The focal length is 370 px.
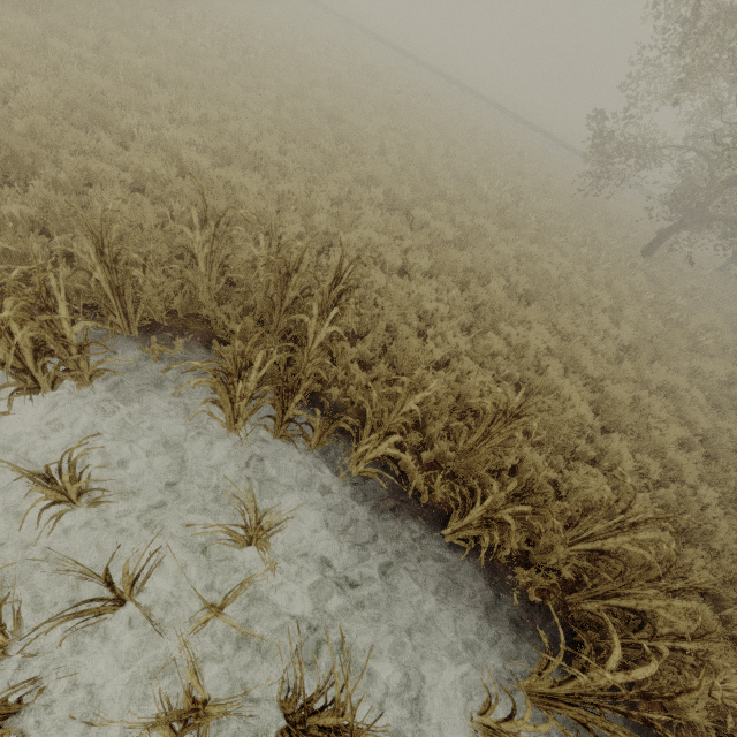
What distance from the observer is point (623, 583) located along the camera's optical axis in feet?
12.8

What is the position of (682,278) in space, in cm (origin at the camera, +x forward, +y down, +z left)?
(1507, -370, -1283)

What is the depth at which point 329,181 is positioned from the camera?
327 inches

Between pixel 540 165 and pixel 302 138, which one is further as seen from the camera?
pixel 540 165

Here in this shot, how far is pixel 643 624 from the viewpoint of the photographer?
12.3ft

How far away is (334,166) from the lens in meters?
9.21

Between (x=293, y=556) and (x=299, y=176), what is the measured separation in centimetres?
795

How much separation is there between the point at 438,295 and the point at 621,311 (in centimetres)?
705

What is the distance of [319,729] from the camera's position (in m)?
2.83

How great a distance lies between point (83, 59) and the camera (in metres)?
8.45

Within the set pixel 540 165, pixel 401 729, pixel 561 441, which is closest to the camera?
pixel 401 729

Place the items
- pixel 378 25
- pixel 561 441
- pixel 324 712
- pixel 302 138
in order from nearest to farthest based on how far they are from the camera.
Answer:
1. pixel 324 712
2. pixel 561 441
3. pixel 302 138
4. pixel 378 25

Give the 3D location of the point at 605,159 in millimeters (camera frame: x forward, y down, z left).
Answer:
(14953, -8481, -9603)

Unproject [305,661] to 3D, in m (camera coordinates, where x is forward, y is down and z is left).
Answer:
(3.47, 2.76, 0.59)

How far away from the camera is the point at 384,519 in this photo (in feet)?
14.5

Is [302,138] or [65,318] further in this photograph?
[302,138]

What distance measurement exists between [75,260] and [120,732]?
208 inches

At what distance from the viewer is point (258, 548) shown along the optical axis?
347 centimetres

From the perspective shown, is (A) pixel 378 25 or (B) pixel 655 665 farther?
(A) pixel 378 25

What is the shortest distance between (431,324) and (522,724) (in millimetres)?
5369

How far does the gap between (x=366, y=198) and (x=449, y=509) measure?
7.34 metres

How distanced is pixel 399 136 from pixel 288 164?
18.1 feet

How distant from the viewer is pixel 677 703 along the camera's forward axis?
3936 mm
